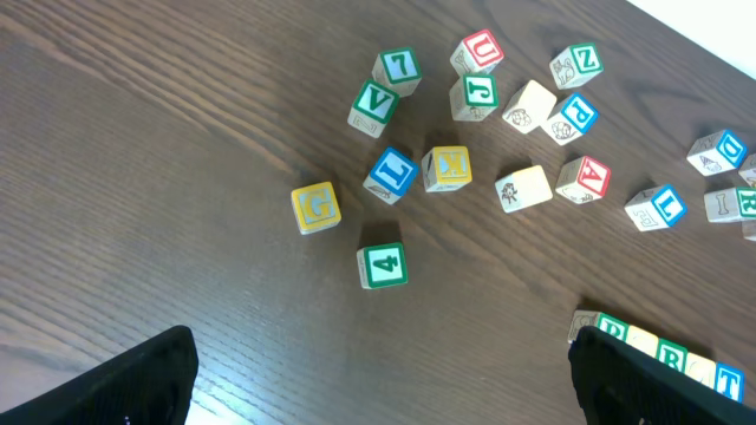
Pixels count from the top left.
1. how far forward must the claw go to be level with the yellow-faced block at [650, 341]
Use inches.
roughly 6.5 inches
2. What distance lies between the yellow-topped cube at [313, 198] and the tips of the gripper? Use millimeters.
roughly 194 millimeters
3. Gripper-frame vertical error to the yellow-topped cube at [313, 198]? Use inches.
down by 1.6 inches
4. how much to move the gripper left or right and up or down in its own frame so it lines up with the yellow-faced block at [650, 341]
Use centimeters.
right by 22.3 centimeters; down by 16.3 centimeters
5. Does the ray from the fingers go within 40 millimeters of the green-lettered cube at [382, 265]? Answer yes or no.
no
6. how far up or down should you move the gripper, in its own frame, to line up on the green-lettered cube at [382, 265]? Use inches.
down by 3.3 inches
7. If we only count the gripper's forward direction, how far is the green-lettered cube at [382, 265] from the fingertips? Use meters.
roughly 0.164 meters
